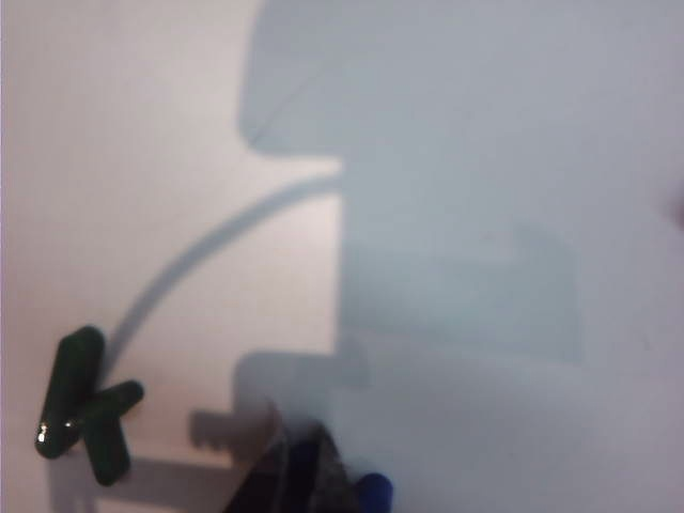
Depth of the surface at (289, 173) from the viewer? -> 9 cm.
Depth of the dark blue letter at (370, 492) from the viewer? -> 10 cm.
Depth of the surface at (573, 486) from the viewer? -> 10 cm.
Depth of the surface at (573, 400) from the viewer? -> 9 cm.
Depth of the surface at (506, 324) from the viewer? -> 9 cm.
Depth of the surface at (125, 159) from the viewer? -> 10 cm.
